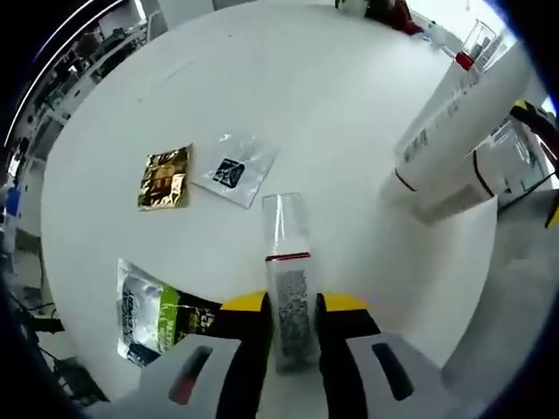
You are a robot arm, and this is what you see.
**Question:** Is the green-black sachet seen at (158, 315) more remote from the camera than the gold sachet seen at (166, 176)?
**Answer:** No.

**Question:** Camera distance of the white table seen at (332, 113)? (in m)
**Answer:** 0.174 metres from the camera.

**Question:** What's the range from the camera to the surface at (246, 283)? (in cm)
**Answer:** It's about 12.7 centimetres away.

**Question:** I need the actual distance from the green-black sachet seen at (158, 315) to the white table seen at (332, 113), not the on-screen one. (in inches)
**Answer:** About 10.2 inches apart.

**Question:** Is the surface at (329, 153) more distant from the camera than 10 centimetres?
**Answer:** Yes.

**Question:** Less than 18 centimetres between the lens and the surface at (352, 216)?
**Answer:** Yes.

